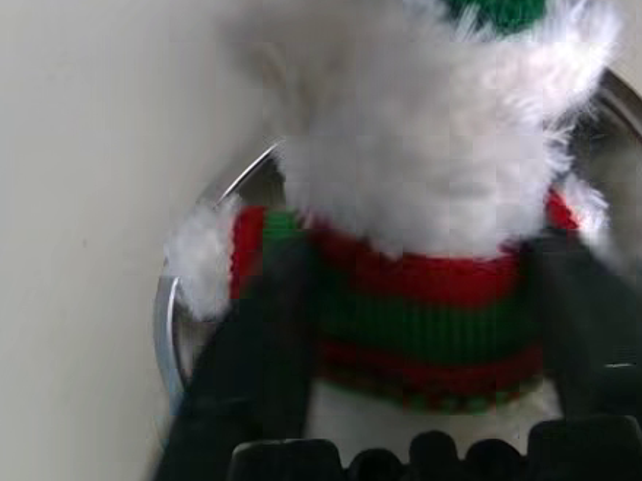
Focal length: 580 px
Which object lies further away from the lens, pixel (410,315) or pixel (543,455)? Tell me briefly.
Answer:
I'd go with pixel (410,315).
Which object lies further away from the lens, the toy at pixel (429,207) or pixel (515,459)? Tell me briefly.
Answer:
I'd go with the toy at pixel (429,207).
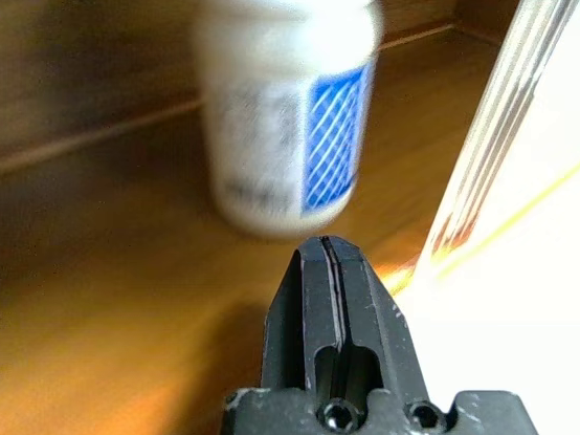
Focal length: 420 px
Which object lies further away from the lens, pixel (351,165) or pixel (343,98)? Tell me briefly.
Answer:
I'd go with pixel (351,165).
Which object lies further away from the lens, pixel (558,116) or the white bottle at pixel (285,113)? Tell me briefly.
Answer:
I'd go with pixel (558,116).
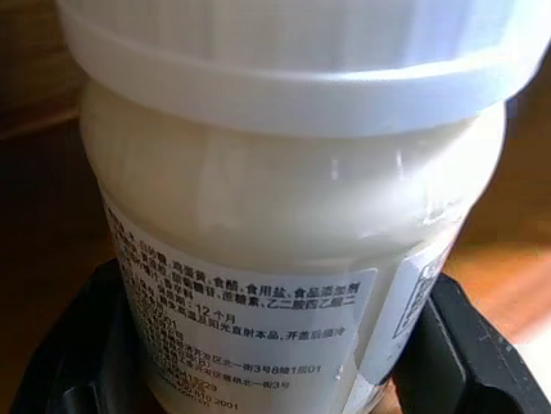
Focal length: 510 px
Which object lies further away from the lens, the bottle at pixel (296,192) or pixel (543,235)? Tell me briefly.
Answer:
I'd go with pixel (543,235).
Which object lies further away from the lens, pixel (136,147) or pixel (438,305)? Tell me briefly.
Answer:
I'd go with pixel (438,305).
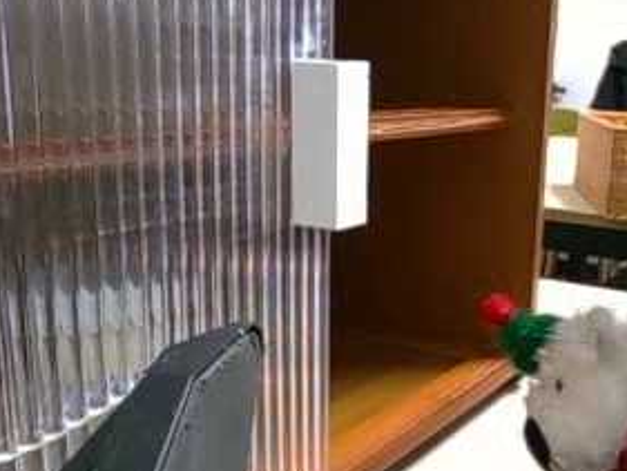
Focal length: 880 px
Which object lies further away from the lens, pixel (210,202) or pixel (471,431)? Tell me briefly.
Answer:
I'd go with pixel (471,431).
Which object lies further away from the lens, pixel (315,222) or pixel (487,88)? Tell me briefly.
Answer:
I'd go with pixel (487,88).
